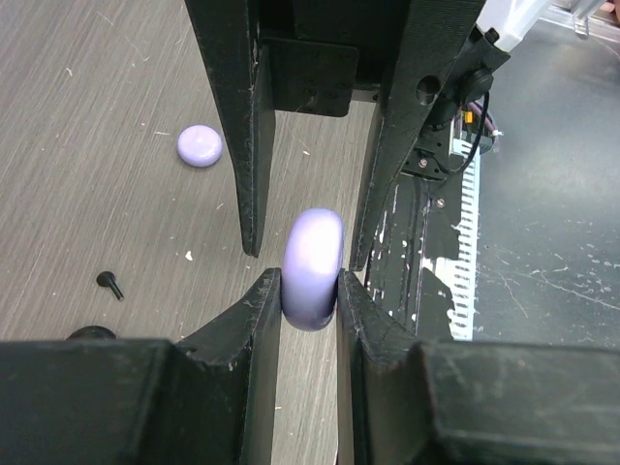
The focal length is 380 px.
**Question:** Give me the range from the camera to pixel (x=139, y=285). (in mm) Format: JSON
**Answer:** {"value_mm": 381}

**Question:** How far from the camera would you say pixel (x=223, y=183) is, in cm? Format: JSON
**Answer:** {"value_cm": 43.3}

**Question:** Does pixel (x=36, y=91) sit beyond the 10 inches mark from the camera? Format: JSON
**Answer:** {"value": true}

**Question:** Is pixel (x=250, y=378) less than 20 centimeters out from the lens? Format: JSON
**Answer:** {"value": true}

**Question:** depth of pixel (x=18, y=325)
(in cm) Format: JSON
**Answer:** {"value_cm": 35.1}

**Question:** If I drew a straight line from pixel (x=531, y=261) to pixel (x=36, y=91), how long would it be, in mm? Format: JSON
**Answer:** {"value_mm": 620}

